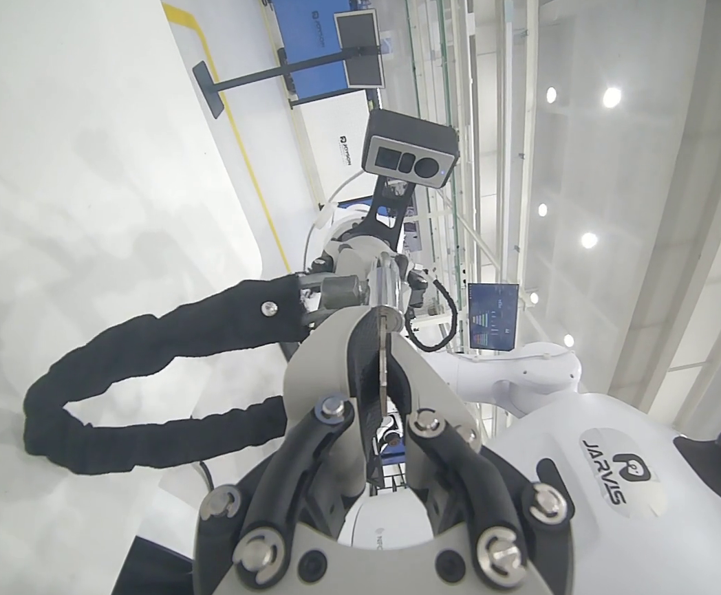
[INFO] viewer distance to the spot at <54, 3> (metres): 0.300
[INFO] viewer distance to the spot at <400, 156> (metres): 0.254
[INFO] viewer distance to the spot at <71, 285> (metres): 0.273
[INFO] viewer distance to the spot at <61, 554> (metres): 0.204
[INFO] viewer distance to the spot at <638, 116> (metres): 3.151
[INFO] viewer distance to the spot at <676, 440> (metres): 0.323
